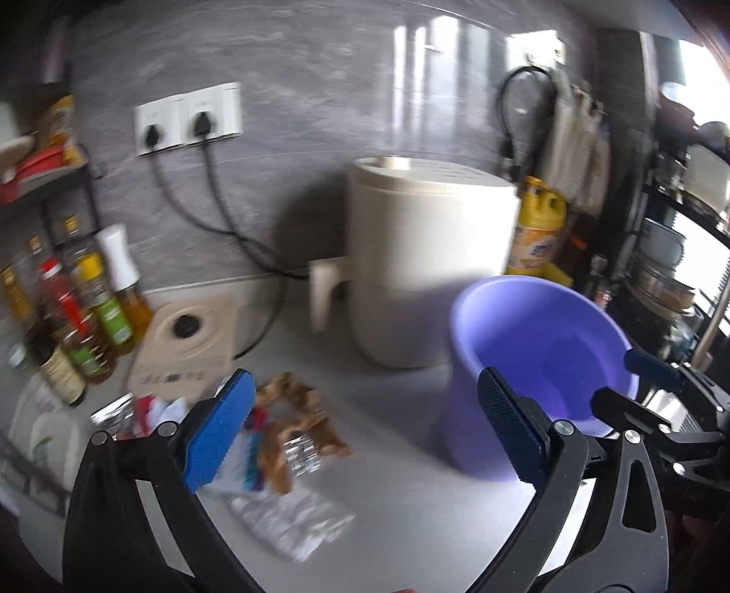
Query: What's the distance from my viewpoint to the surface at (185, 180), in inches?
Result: Depth: 14.0 inches.
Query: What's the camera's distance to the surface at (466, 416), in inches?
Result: The camera is 8.4 inches from the surface at (466, 416).
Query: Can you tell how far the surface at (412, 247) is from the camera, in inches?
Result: Close to 11.0 inches.
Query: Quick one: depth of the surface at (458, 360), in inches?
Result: Estimated at 7.5 inches.
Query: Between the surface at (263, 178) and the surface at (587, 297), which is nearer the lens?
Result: That would be the surface at (263, 178).
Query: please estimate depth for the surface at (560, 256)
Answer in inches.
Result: Somewhere near 24.0 inches.
